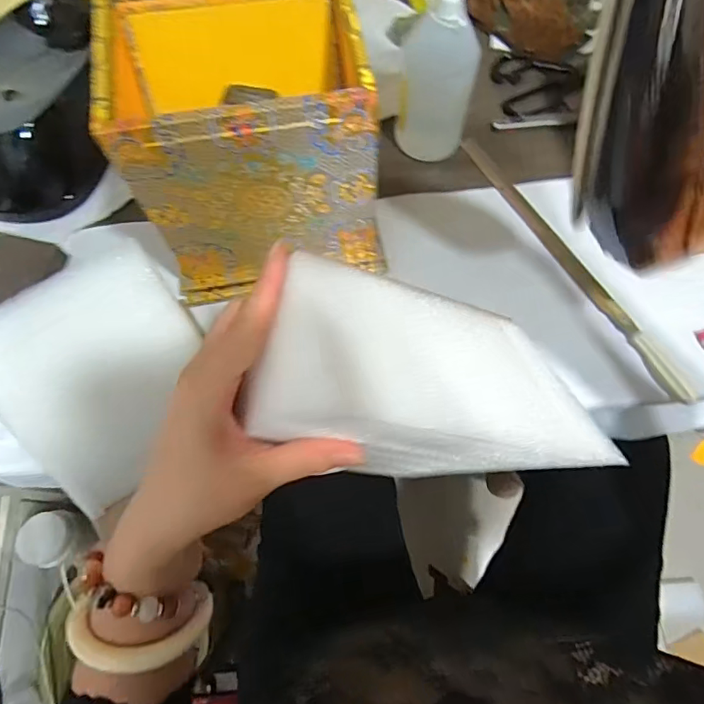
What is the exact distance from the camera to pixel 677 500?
3.814 ft

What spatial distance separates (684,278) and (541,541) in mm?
364

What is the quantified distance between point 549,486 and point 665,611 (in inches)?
30.82

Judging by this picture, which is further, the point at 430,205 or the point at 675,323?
the point at 675,323

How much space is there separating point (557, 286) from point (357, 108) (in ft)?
0.93

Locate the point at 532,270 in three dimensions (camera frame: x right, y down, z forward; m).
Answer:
(0.189, -0.085, 0.505)

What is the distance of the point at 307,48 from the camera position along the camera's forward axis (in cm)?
39.8

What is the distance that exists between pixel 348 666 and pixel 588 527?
36.3 centimetres

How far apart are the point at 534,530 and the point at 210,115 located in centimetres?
53.0

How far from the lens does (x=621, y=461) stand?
24.0 cm

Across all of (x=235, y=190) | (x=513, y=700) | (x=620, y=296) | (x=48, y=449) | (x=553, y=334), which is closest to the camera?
(x=513, y=700)

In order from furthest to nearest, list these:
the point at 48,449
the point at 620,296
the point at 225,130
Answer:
the point at 620,296 → the point at 48,449 → the point at 225,130

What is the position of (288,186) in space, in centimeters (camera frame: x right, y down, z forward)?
(-5.0, -13.1, 38.9)

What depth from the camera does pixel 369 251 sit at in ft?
1.64

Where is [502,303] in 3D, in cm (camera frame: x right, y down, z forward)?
(16.2, -5.3, 52.2)

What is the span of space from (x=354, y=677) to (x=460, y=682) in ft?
0.18

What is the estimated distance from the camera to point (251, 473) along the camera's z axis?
256mm

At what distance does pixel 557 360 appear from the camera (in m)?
0.49

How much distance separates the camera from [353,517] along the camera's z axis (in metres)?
0.54

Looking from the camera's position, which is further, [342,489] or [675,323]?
[675,323]

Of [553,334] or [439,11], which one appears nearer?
[439,11]

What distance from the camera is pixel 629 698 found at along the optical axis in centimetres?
25.0

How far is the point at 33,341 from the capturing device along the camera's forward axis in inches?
15.78
